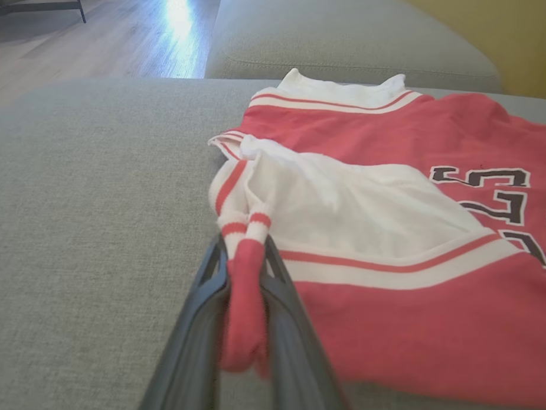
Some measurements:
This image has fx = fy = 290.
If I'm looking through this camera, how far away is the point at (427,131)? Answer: The point at (427,131) sits about 0.245 m away.
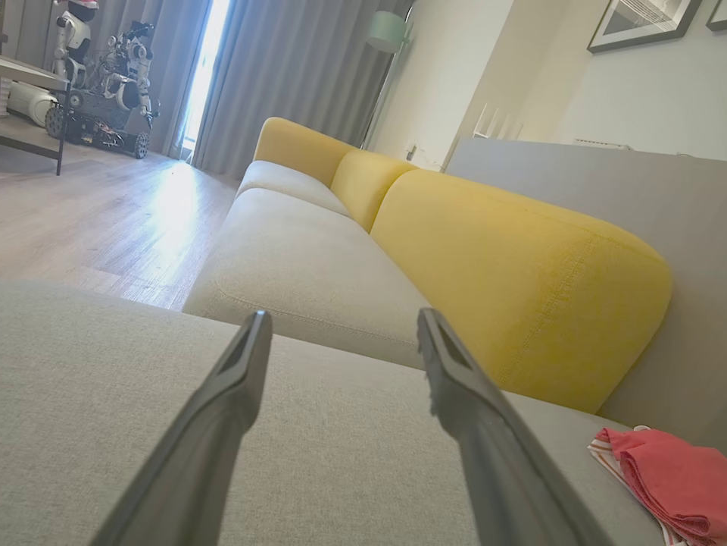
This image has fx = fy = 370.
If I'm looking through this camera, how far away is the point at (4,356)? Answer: The point at (4,356) sits about 0.274 m away.
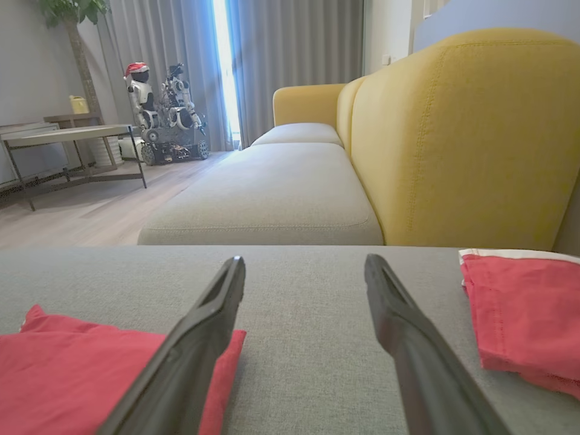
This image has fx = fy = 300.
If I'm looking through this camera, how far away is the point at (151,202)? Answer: The point at (151,202) sits about 2.014 m away.
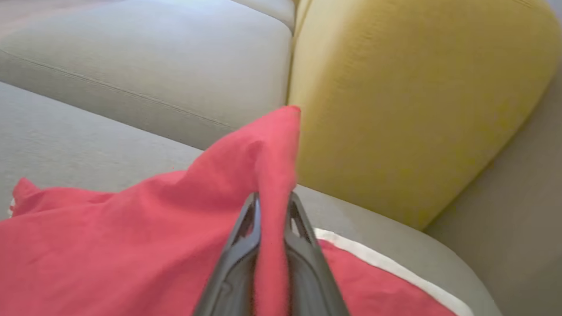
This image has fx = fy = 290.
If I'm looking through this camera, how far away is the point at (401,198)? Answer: The point at (401,198) sits about 0.514 m away.
